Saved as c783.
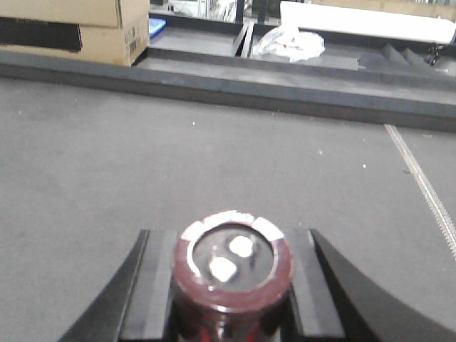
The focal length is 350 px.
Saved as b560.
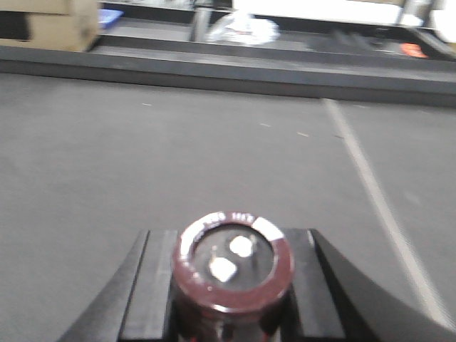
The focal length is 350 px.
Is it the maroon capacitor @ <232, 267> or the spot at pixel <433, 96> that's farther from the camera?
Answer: The spot at pixel <433, 96>
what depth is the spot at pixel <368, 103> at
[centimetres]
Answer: 99.2 centimeters
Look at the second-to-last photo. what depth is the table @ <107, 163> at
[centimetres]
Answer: 69.1 centimeters
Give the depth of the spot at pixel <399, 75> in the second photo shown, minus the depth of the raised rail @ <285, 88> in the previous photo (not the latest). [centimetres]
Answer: 33.3 centimeters
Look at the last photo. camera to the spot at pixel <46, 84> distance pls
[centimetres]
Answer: 93.7 centimeters
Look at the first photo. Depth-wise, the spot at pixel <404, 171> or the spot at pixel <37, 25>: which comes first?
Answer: The spot at pixel <404, 171>
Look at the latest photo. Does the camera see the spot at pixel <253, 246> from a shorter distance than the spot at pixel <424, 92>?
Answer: Yes
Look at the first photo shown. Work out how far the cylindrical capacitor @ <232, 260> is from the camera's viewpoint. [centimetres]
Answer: 8.6 centimeters
